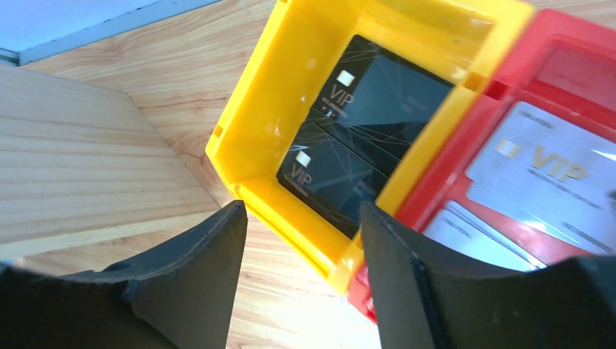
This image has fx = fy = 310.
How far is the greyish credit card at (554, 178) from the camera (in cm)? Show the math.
True size ≈ 5.5 cm
Endpoints: (536, 218), (579, 127)
Size in the image = √((579 − 536)² + (218 − 127)²) = 101 px
Depth = focal length × true size ÷ size in the image = 310 × 5.5 ÷ 101 = 16.9 cm
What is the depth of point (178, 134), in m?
0.329
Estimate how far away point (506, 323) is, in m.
0.047
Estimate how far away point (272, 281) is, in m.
0.272
